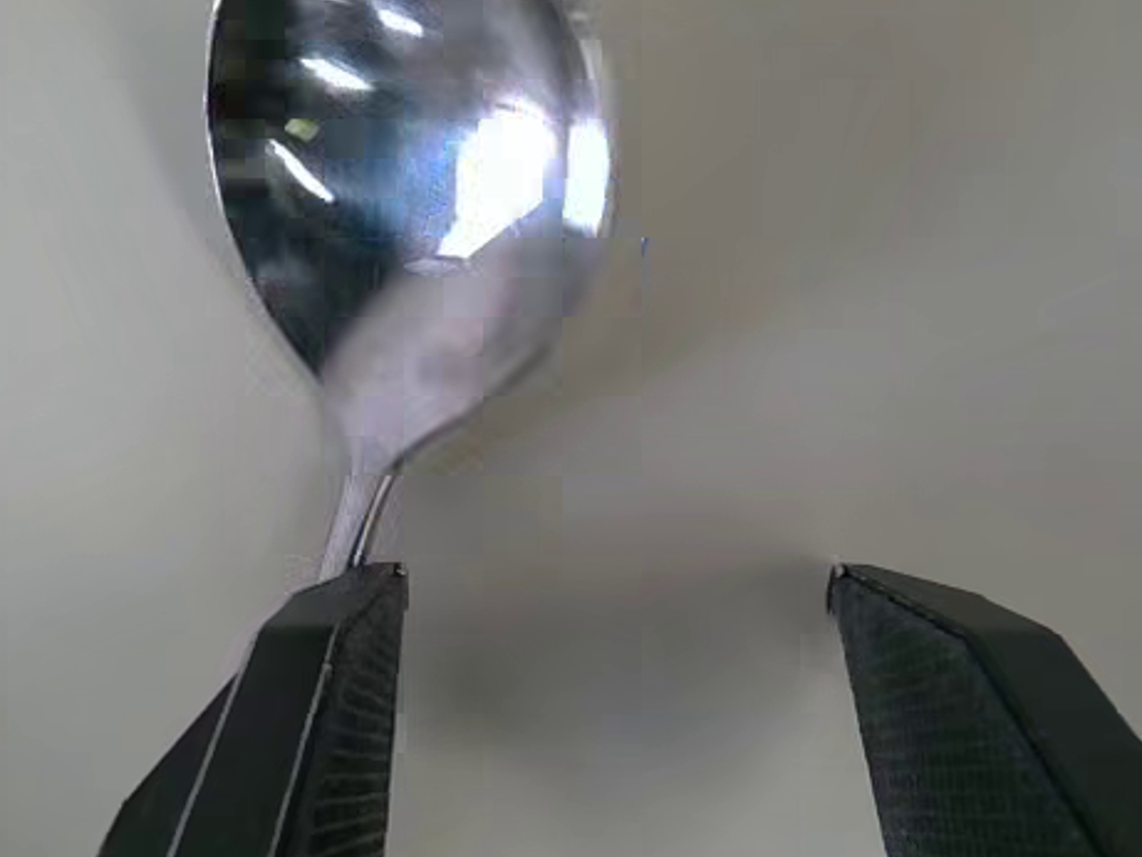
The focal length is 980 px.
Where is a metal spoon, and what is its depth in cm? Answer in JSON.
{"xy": [397, 157], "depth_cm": 9.2}
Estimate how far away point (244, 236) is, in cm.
9.9
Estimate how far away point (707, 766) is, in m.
0.105
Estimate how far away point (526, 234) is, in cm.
9.0
